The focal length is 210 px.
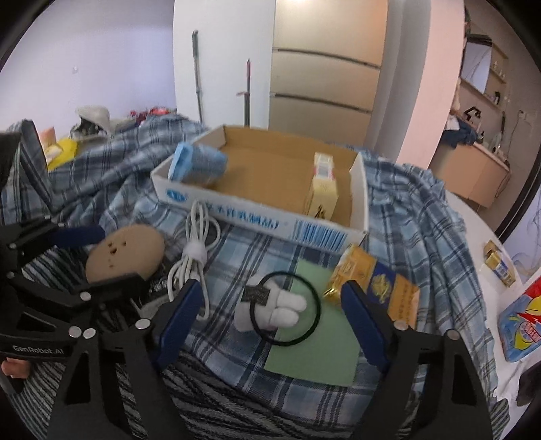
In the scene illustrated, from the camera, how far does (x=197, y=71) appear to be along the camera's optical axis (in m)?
1.244

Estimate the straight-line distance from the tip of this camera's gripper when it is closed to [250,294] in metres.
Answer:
0.024

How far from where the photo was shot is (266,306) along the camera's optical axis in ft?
0.448

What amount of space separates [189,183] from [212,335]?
0.529 ft

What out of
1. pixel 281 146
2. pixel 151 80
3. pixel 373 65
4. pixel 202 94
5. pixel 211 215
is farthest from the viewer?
pixel 151 80

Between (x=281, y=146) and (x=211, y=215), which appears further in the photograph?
(x=281, y=146)

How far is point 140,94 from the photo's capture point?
2.123 meters

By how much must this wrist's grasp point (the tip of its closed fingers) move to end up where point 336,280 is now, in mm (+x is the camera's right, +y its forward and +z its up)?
(49, 19, -4)

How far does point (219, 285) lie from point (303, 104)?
994 millimetres

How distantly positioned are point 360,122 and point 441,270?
3.110 ft

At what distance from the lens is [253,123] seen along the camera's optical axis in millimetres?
1509

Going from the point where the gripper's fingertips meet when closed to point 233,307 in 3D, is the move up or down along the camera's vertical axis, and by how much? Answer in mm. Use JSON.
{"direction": "down", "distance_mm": 29}

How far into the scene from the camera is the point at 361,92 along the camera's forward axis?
77.7 cm

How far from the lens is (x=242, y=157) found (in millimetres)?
325

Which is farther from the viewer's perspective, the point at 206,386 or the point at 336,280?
the point at 336,280

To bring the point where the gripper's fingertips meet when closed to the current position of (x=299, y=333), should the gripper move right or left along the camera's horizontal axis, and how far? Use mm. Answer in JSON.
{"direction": "right", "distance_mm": 21}

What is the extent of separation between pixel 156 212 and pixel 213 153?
0.329 feet

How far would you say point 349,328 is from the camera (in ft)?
0.468

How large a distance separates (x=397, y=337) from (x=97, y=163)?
424 millimetres

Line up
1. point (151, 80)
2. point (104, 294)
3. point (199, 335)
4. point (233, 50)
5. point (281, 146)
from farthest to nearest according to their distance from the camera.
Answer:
1. point (151, 80)
2. point (233, 50)
3. point (281, 146)
4. point (199, 335)
5. point (104, 294)

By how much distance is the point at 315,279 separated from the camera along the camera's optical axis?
16.6 centimetres

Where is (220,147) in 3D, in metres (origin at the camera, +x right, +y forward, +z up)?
(-0.086, 0.344, 0.139)

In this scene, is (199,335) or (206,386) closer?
(206,386)

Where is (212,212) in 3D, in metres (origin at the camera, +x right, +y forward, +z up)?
(-0.061, 0.215, 0.015)

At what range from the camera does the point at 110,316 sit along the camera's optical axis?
4.36 inches

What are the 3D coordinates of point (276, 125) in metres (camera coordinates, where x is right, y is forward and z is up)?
(0.036, 1.005, 0.527)

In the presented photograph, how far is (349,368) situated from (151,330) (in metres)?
0.138
